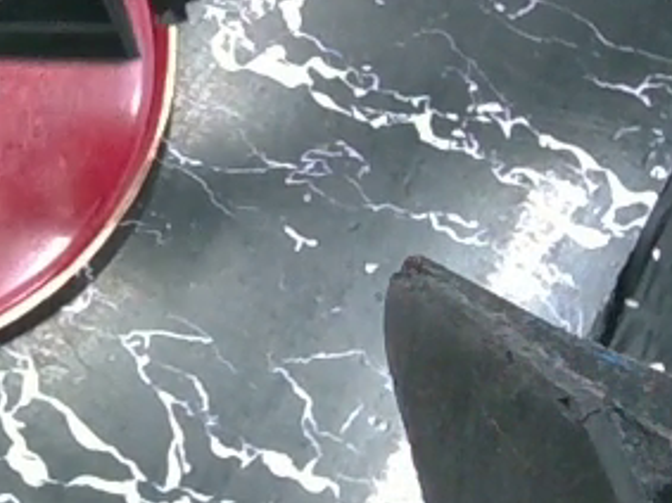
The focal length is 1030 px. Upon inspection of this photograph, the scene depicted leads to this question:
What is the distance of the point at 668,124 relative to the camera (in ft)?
1.72

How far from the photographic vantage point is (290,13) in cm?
50.6

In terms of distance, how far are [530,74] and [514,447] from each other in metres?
0.43

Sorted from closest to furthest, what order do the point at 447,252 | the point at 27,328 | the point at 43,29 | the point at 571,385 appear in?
the point at 571,385 → the point at 43,29 → the point at 27,328 → the point at 447,252

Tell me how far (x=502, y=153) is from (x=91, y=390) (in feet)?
0.72

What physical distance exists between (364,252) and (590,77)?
140 mm

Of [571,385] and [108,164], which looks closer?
[571,385]

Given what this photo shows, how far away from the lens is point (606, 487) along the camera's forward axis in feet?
0.31

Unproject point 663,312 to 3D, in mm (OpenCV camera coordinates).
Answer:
(142, 25, 510)

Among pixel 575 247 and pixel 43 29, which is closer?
pixel 43 29

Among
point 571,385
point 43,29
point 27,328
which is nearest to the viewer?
point 571,385

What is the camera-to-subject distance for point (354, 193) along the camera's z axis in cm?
49.5

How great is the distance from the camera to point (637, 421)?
0.09 m

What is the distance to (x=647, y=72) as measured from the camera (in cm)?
52.9

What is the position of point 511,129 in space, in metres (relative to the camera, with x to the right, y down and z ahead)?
(0.080, -0.059, 0.513)

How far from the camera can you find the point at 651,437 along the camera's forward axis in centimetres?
9.0

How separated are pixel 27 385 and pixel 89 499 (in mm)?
57

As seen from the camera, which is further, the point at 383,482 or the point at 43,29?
the point at 383,482

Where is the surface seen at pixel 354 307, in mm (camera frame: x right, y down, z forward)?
(6, 25, 485)

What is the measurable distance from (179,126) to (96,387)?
0.13m

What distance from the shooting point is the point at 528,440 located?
0.11 m

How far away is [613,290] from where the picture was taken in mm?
507

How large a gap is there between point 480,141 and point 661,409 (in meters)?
0.42
